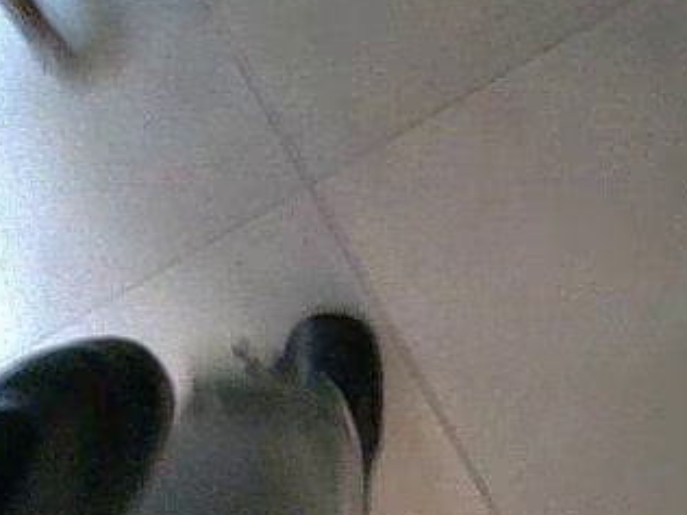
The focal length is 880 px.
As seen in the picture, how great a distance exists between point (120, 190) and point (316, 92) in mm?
161

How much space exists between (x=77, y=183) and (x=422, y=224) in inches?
10.09

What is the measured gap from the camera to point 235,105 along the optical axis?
0.655 metres

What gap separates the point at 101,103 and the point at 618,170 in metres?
0.383

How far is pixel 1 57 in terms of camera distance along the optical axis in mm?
673

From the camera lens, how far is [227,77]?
2.156ft

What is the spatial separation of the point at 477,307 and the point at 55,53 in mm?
361

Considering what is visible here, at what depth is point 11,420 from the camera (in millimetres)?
76

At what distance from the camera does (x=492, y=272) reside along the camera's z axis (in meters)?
0.632

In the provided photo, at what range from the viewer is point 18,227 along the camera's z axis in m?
0.663

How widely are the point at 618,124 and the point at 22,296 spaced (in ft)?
1.486

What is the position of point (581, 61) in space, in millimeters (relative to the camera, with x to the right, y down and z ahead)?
(174, -143, 640)

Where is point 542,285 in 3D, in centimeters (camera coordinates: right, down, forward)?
(14.2, 2.0, 62.8)

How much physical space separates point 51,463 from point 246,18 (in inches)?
24.31

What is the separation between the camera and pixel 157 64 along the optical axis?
66.2cm

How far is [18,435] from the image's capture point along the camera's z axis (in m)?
0.074

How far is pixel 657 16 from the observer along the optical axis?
64.0 cm

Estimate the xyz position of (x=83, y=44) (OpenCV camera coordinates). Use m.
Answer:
(-0.193, -0.158, 0.668)
